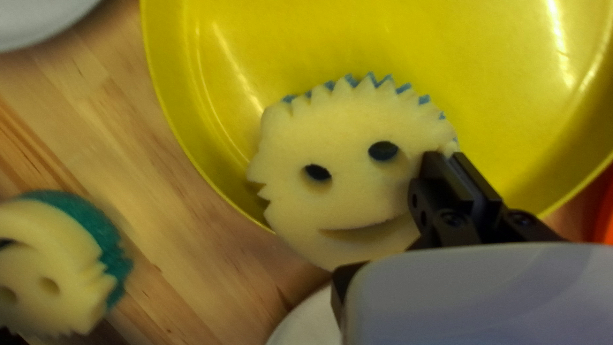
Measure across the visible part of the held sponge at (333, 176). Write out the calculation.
Real size ≈ 9.3 cm
Edges: (267, 199), (456, 135)
Size in pixels = √((456 − 267)² + (199 − 135)²) = 200 px
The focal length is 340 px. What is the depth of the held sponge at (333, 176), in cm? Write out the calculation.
Distance = focal length × real size ÷ size in pixels = 340 × 9.3 ÷ 200 = 15.8 cm
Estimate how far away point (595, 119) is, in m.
0.180
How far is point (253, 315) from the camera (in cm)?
25.8
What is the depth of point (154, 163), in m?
0.225
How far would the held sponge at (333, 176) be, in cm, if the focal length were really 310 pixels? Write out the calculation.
Distance = focal length × real size ÷ size in pixels = 310 × 9.3 ÷ 200 = 14.4 cm
